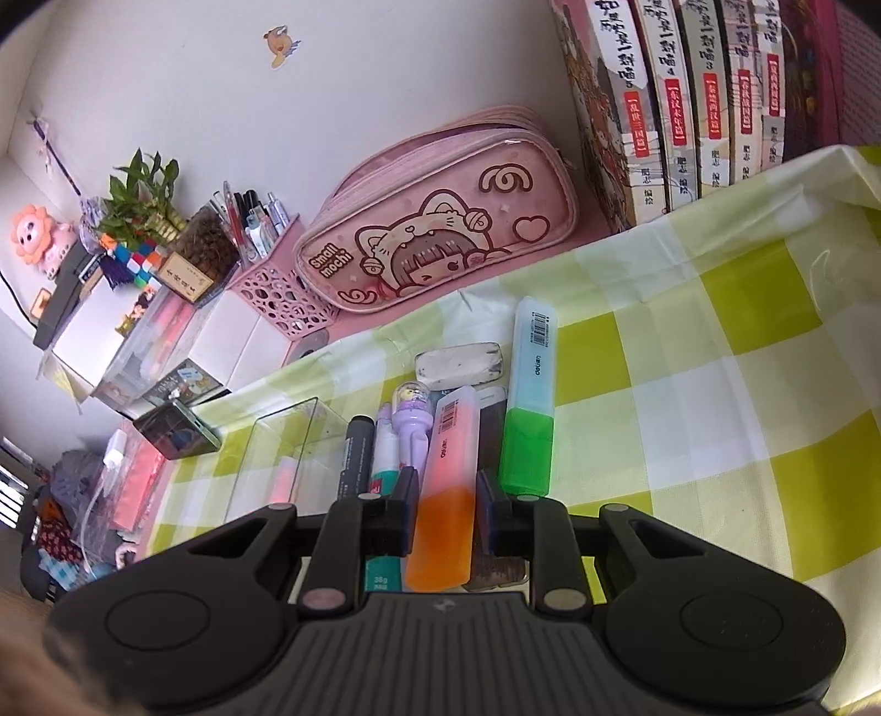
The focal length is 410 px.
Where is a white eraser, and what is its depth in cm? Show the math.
Location: (475, 364)
Edge pixels: (416, 374), (502, 359)
Span in the image = √((502 − 416)² + (374 − 359)²) = 87 px
True span ≈ 4.9 cm
Distance = focal length × true span ÷ span in the image = 410 × 4.9 ÷ 87 = 23.1 cm
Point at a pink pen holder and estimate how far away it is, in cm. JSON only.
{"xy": [270, 284], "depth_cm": 35.7}
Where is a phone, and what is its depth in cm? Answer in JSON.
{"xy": [169, 426], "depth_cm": 38.4}
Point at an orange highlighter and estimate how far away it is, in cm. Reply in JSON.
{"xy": [439, 568], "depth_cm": 12.9}
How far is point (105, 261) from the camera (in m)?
0.334
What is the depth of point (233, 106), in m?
0.270
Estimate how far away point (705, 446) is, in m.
0.148
